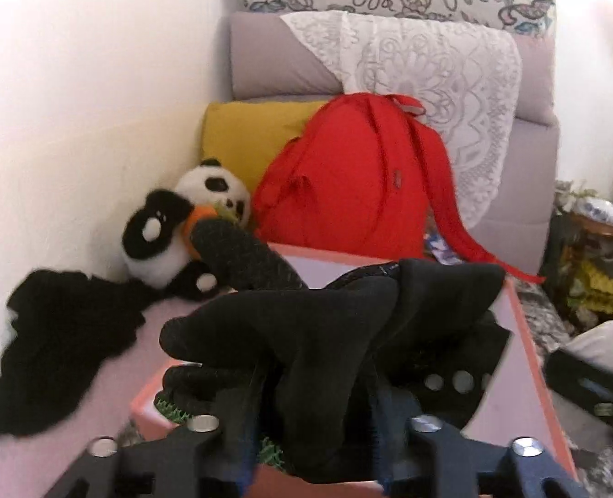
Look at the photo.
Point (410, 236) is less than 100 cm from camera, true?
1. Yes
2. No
1
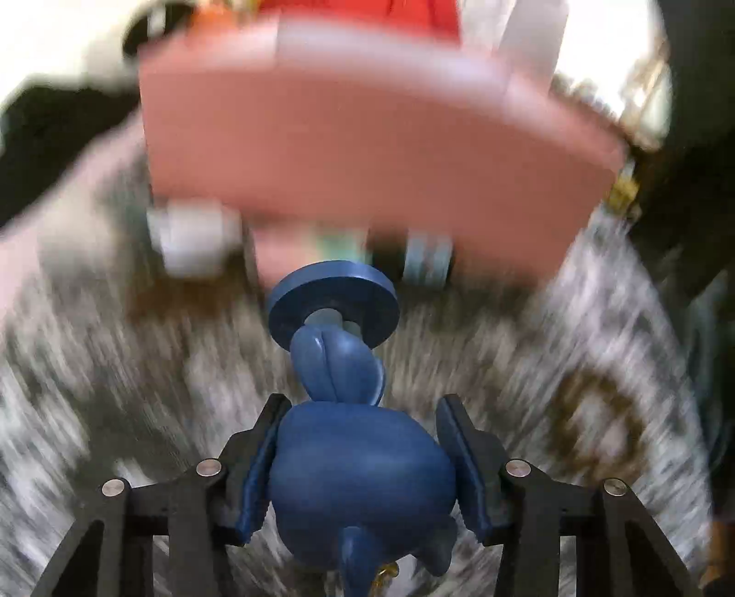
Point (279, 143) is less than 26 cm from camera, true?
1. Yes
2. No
1
